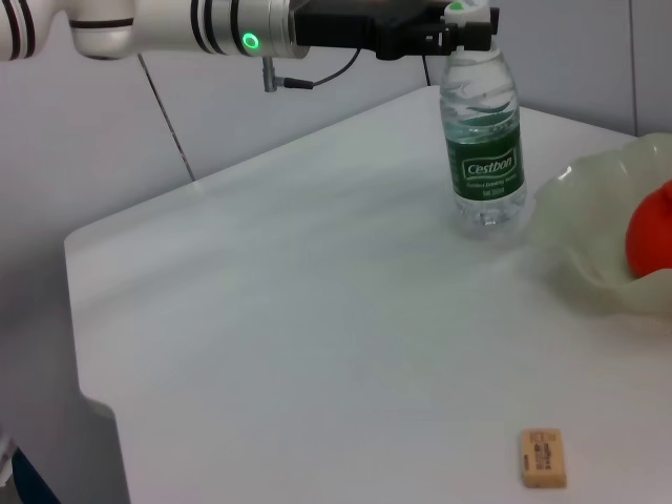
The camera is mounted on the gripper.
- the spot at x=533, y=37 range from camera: 76.6 cm
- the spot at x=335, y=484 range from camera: 39.0 cm
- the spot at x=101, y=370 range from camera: 56.4 cm
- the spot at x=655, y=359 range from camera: 40.8 cm
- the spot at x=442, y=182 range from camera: 70.5 cm
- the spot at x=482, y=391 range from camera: 42.3 cm
